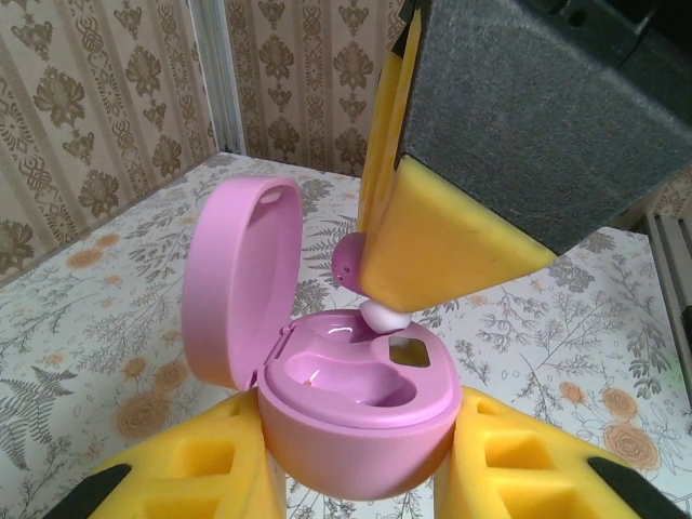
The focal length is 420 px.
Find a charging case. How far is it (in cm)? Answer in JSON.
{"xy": [363, 381], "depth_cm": 8.4}
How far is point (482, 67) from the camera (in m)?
0.07
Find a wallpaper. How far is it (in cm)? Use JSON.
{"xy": [104, 110], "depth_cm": 59.0}
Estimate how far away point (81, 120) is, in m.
0.56
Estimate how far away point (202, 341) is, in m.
0.07
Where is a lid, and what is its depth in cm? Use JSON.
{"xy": [255, 305], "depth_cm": 9.2}
